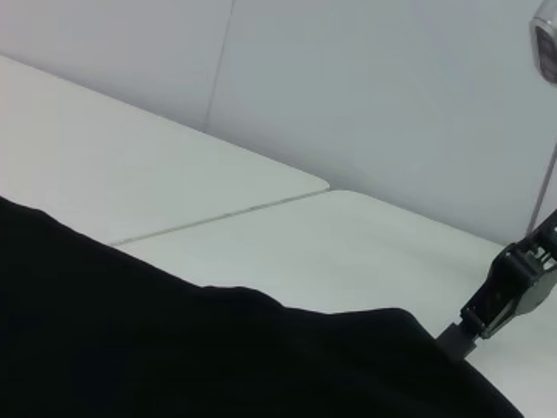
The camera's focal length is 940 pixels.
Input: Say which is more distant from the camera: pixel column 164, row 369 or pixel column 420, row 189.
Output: pixel column 420, row 189
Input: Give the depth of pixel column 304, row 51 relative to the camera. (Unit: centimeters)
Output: 93.8
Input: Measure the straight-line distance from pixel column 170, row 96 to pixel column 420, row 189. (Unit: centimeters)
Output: 29.0
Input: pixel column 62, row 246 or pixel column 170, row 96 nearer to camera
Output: pixel column 62, row 246
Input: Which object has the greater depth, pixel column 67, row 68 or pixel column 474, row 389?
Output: pixel column 67, row 68
